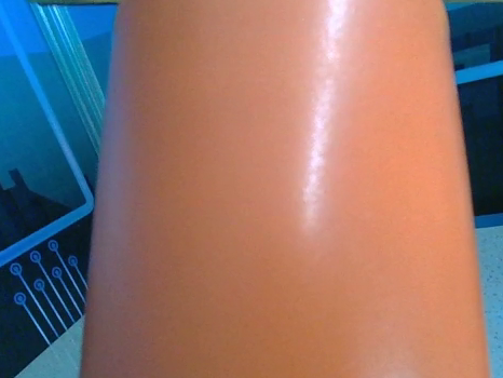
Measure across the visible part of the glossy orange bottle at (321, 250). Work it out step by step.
Actual span ≈ 5.0 cm
Edges: (93, 250), (474, 250)
Span in the image = 474 − 93 = 381 px
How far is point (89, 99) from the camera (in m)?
0.725
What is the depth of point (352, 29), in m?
0.051
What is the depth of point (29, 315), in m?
0.609
